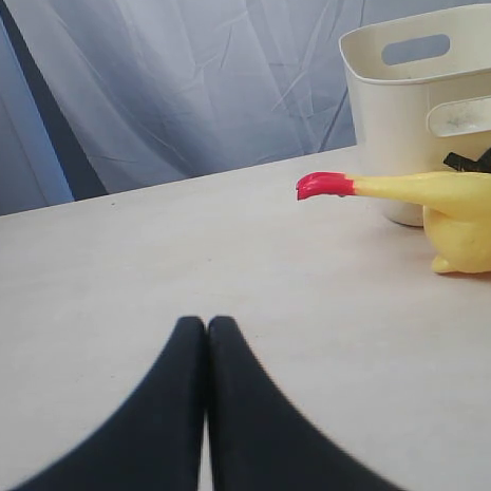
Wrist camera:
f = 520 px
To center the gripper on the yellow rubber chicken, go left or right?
Right.
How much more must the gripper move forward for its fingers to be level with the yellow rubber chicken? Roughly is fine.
255 millimeters.
